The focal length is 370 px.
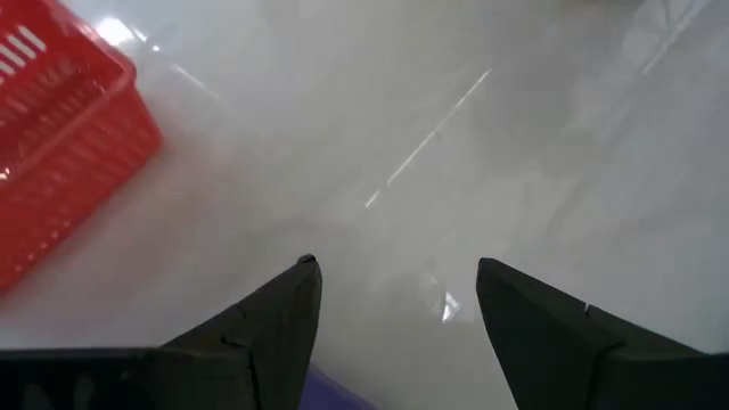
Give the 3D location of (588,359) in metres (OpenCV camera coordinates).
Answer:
(0.037, 0.025, 0.061)

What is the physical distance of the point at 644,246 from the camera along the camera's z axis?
19.4 centimetres

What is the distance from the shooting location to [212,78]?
21.5 cm

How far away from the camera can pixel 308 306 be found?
0.09 meters

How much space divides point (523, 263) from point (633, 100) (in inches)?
4.84

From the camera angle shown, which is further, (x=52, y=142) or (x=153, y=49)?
(x=153, y=49)

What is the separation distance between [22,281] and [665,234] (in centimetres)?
33.1

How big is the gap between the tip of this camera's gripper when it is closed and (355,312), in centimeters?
8.1

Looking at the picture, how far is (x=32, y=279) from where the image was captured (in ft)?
0.60

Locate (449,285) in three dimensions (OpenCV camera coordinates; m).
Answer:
(0.041, 0.039, 0.187)

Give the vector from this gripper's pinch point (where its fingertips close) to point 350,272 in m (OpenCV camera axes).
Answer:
(-0.019, 0.013, 0.078)

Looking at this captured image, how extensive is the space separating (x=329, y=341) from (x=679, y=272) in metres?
0.18

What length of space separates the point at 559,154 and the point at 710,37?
0.433ft

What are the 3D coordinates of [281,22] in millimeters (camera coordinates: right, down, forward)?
(-53, -115, 225)

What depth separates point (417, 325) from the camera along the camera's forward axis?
0.18 m

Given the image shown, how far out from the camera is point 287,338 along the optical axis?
0.07 metres

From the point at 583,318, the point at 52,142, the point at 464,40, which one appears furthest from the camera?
the point at 464,40

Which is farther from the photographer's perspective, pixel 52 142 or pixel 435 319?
pixel 435 319

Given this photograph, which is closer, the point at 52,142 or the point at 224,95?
the point at 52,142

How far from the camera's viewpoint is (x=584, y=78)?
21.9cm

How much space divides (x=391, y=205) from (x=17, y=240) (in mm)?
171

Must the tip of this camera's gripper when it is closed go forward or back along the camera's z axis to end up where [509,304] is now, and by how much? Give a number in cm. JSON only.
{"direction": "back", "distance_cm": 2.3}

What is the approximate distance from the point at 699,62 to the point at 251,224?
0.28 metres

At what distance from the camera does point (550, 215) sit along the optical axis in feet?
0.65

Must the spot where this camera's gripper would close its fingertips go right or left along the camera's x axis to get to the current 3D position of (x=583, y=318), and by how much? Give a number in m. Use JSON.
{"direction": "right", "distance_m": 0.030}

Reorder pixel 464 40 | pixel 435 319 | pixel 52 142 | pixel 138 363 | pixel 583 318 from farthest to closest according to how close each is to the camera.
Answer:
1. pixel 464 40
2. pixel 435 319
3. pixel 52 142
4. pixel 583 318
5. pixel 138 363

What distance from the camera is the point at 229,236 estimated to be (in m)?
0.19
